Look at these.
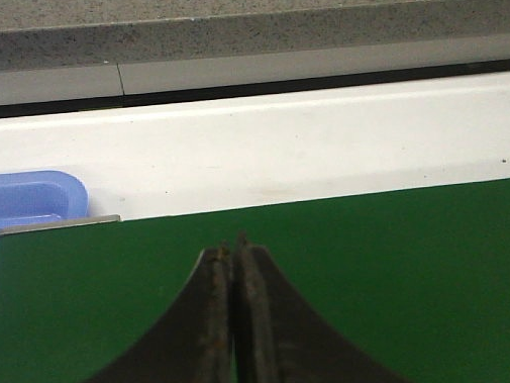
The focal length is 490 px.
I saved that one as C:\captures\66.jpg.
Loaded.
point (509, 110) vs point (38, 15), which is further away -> Point (509, 110).
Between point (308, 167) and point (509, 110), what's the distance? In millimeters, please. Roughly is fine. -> About 205 millimetres.
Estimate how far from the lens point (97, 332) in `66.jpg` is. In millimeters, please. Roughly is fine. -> About 269 millimetres.
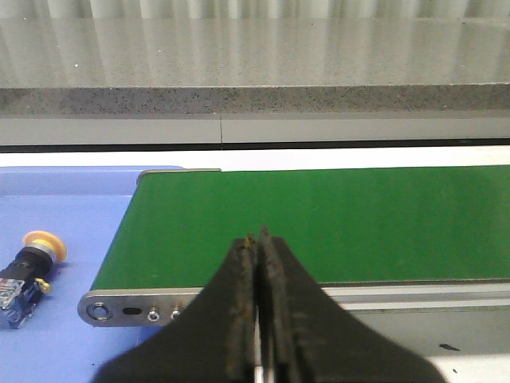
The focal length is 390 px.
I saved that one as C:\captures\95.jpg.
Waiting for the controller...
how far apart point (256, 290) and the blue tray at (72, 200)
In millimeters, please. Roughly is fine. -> About 400 millimetres.
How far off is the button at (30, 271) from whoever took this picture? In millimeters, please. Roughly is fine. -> About 316 millimetres.
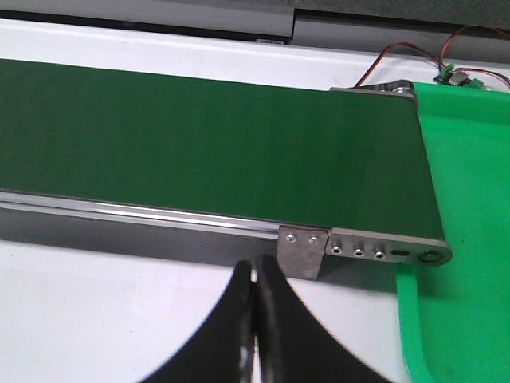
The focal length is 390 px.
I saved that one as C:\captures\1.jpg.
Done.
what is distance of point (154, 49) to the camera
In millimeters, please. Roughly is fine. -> About 516 millimetres.
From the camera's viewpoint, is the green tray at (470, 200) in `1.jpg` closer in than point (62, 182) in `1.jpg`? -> Nope.
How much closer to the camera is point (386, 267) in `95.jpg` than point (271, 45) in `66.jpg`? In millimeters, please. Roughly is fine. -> 183 millimetres.
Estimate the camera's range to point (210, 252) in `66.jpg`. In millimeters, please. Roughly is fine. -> About 118 millimetres.
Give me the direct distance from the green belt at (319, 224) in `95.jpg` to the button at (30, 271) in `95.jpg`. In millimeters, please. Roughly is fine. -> About 234 millimetres.
